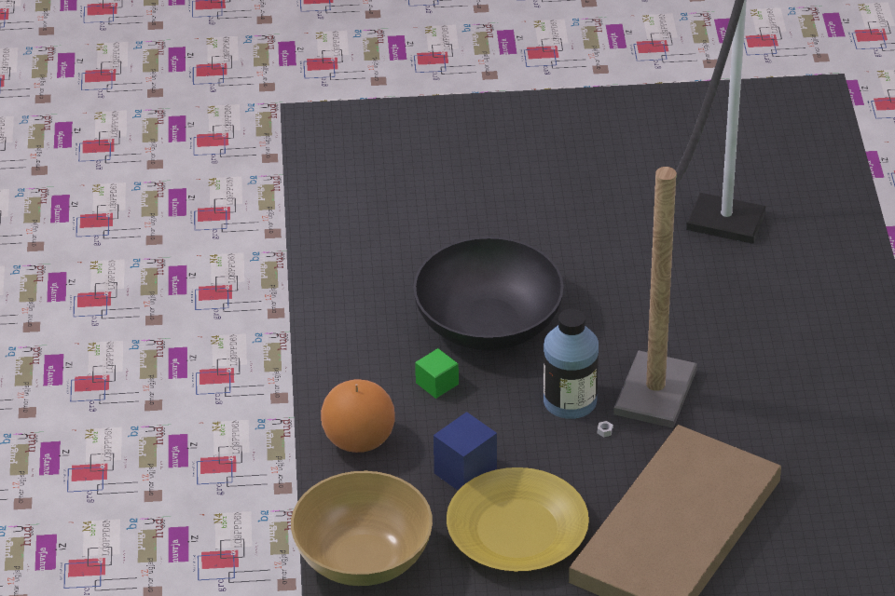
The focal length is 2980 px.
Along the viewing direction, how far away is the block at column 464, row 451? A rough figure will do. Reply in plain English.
That's 328 centimeters.

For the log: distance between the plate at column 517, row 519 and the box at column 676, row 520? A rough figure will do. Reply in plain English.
Roughly 18 centimeters.

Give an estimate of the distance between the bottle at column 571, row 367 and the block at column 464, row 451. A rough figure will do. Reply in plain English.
16 centimeters or so.

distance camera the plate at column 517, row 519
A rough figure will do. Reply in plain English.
Looks like 328 centimeters.

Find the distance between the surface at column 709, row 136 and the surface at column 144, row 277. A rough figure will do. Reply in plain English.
About 113 centimeters, straight-line.

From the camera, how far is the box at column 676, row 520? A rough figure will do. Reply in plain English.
Somewhere near 324 centimeters.

